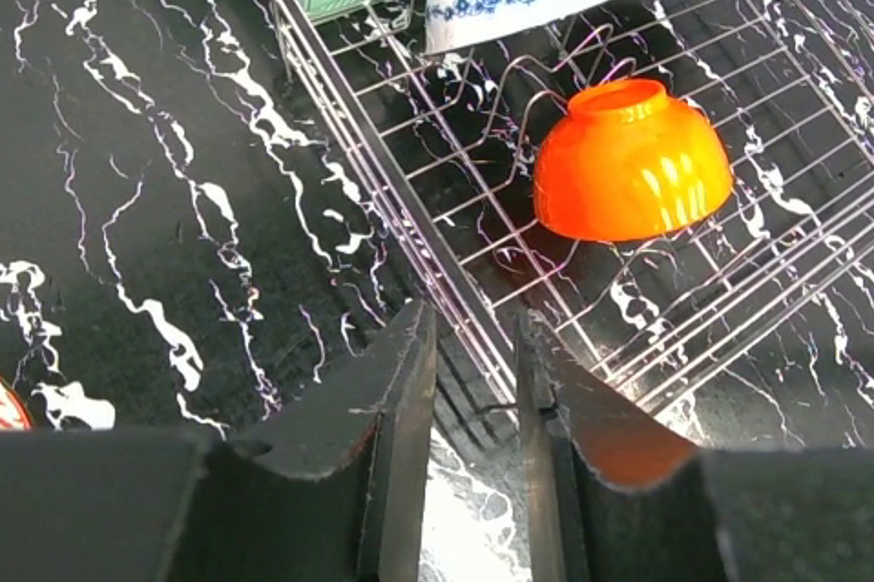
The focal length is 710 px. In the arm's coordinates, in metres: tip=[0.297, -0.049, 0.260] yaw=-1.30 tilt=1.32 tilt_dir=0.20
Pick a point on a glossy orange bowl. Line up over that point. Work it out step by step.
Glossy orange bowl: at (635, 166)
Spot straight below the gripper: (338, 466)
Offset right in the picture ≈ 0.123 m
Offset up in the picture ≈ 0.139 m
Picture right, in the arm's axes = (cos(yaw), sin(yaw)) = (cos(-1.30), sin(-1.30)) = (0.267, -0.964)
Picture up, in the arm's axes = (-sin(yaw), cos(yaw)) = (0.964, 0.267)
Move = offset right * picture right + offset up * picture up = 0.123 * (0.267, -0.964) + 0.139 * (0.964, 0.267) = (0.167, -0.081) m
Goal = tip + move = (0.297, -0.049) + (0.167, -0.081) = (0.464, -0.130) m
Distance to move = sqrt(0.167^2 + (-0.081)^2) = 0.186 m
Lined up already (within 0.02 m)? 0.186 >= 0.02, so no
